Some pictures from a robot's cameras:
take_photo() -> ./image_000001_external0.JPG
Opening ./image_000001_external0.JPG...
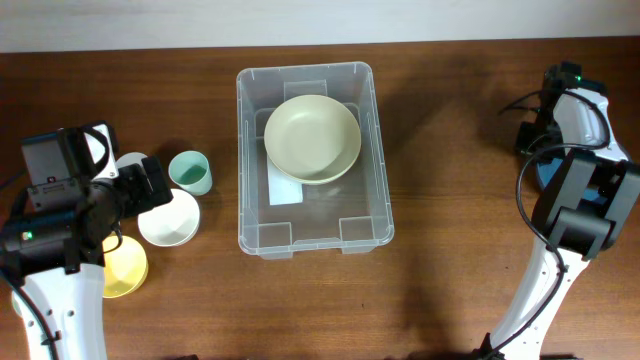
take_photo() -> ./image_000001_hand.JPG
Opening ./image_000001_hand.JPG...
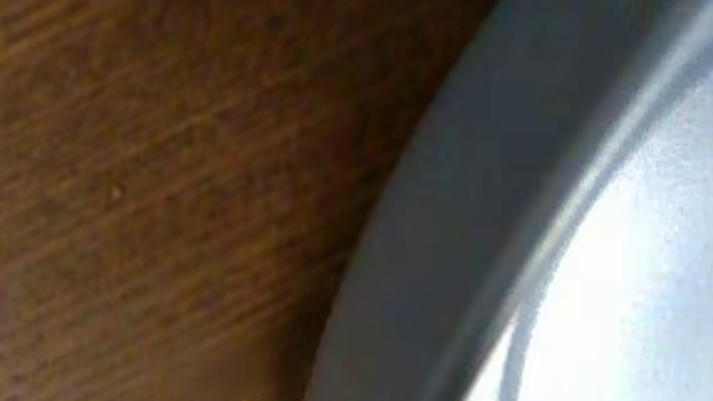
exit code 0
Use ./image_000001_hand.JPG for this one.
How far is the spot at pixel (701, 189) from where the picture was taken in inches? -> 3.5 in
